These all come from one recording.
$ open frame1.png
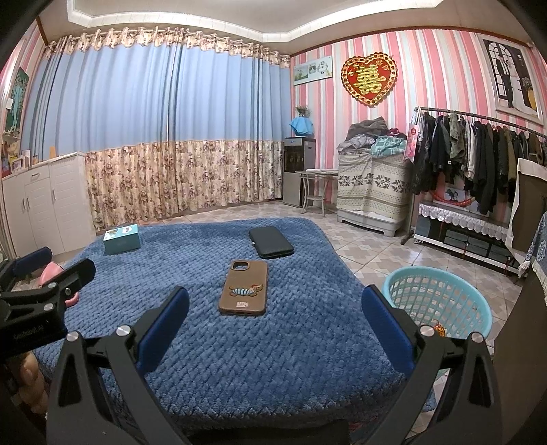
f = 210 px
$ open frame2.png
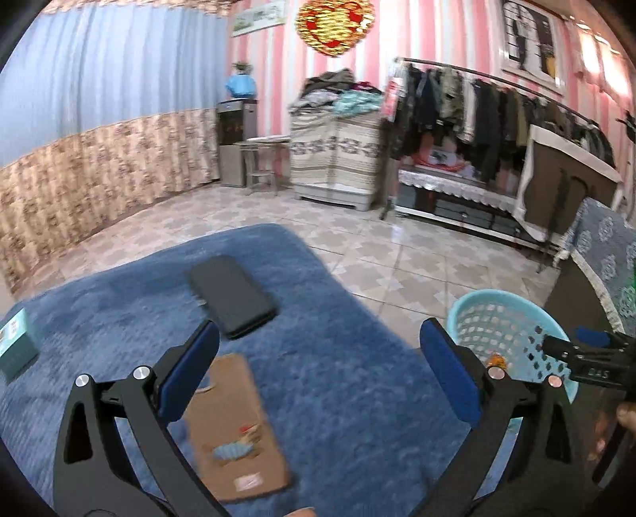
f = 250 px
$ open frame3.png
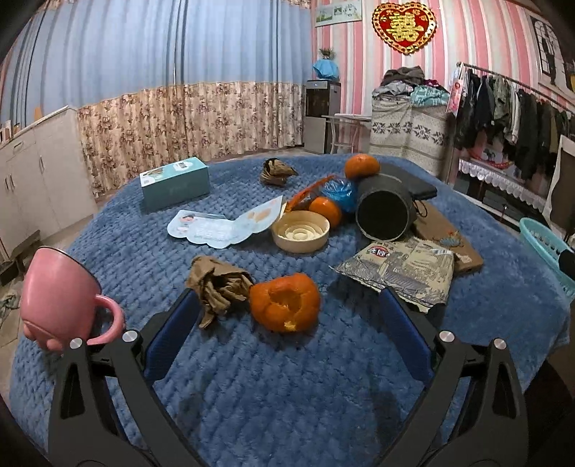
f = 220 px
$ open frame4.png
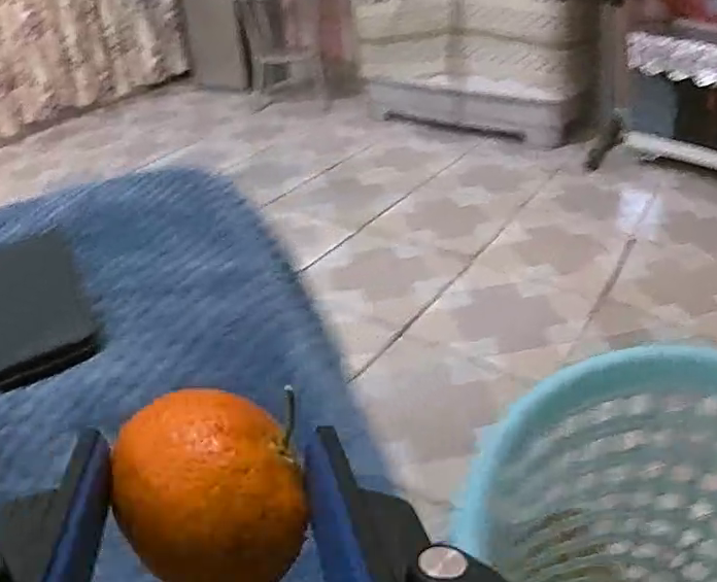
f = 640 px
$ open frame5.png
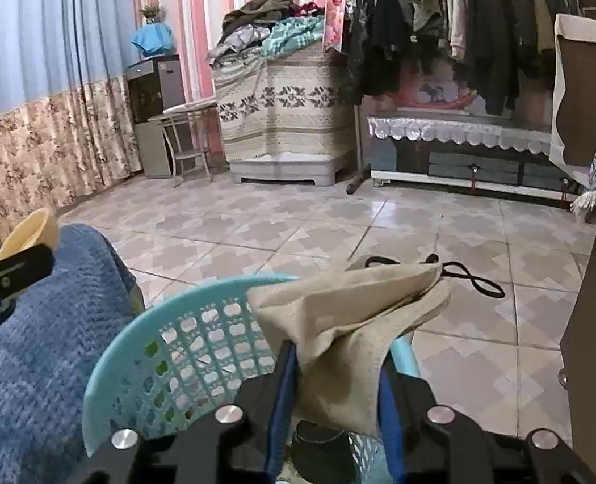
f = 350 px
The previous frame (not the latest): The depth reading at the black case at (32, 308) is 0.353 m.
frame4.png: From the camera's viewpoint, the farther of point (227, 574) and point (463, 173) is point (463, 173).
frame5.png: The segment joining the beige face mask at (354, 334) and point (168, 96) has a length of 2.929 m.
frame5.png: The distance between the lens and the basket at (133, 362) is 0.271 m.
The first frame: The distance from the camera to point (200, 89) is 2.187 m.
